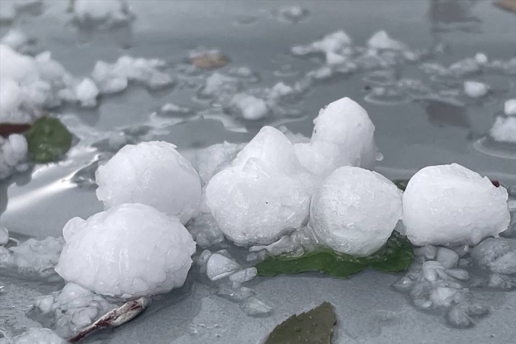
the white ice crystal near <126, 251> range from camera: 21.4 centimeters
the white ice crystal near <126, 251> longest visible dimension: 2.5 centimeters
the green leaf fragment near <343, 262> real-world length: 3.1 centimeters
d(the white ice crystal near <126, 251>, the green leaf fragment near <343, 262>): 4.4 centimeters
